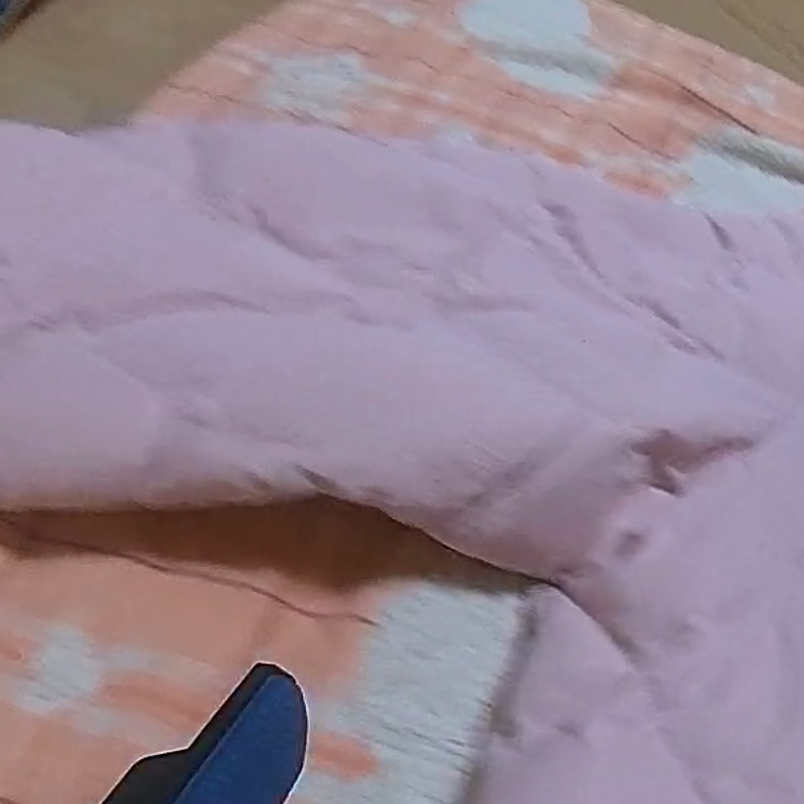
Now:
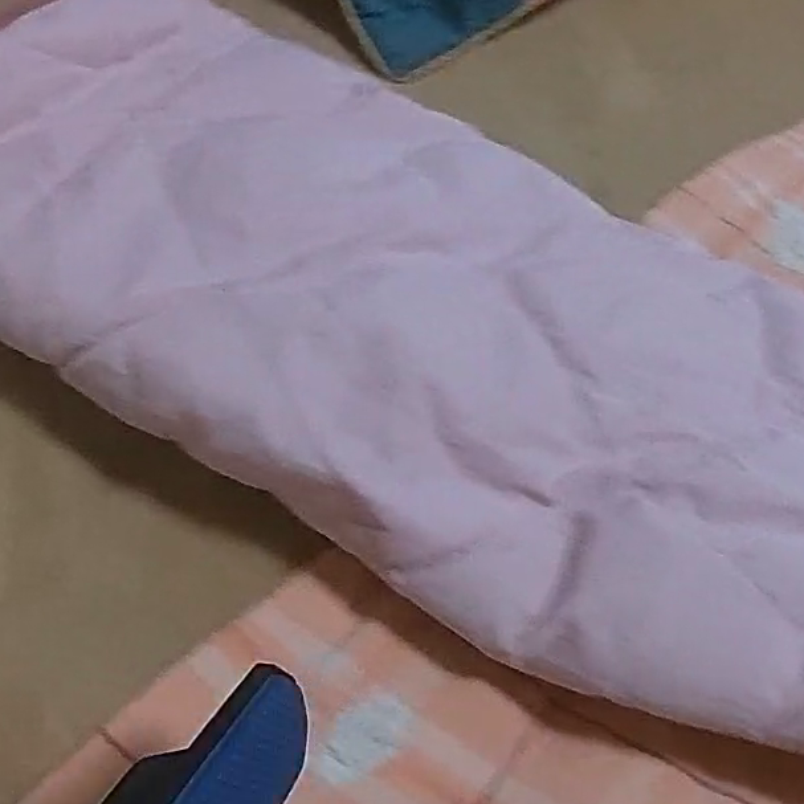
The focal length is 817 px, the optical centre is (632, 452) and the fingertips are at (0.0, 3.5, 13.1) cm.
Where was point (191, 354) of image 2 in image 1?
out of view
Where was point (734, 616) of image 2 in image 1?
[99, 399]
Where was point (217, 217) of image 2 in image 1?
out of view
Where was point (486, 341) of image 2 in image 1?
out of view
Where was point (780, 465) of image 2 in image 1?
[176, 265]
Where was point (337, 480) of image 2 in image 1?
out of view
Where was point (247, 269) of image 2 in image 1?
out of view
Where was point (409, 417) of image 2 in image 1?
out of view
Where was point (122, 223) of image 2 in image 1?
out of view
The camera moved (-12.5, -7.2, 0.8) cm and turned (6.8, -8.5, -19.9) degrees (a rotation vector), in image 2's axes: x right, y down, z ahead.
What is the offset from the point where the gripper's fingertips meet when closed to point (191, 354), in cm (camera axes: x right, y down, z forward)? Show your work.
Same point in image 1: out of view, so can't triangulate
Depth ≈ 15.8 cm
Right of the camera ≈ -9.6 cm
Down from the camera ≈ -2.1 cm
Offset = (right, down, depth) − fingertips = (-9.6, -2.1, 15.8) − (0.0, 3.5, 13.1) = (-9.6, -5.6, 2.7) cm
Between the fingers? no
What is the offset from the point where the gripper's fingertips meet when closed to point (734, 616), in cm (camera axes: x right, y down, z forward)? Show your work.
Same point in image 1: (99, 399)
Lens distortion: too large to triangulate
Depth ≈ 19.2 cm
Right of the camera = (x − centre x) × depth ÷ focal length = (734 − 632) × 19.2 ÷ 817 = 2.4 cm
Down from the camera = (y − centre y) × depth ÷ focal length = (616 − 452) × 19.2 ÷ 817 = 3.9 cm
Offset = (right, down, depth) − fingertips = (2.4, 3.9, 19.2) − (0.0, 3.5, 13.1) = (2.4, 0.4, 6.1) cm
Between the fingers? no
